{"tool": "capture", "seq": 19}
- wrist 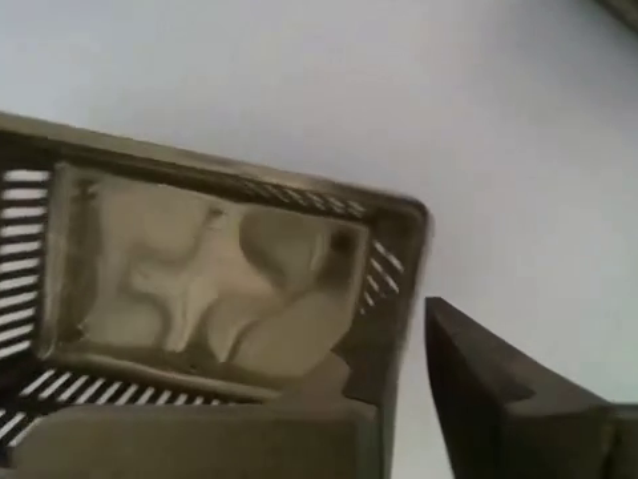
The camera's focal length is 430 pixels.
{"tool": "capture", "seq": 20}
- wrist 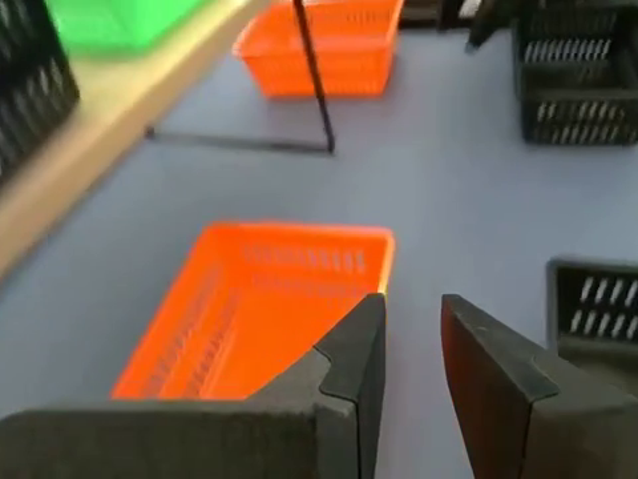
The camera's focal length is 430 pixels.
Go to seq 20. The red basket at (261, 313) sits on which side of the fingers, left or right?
Left!
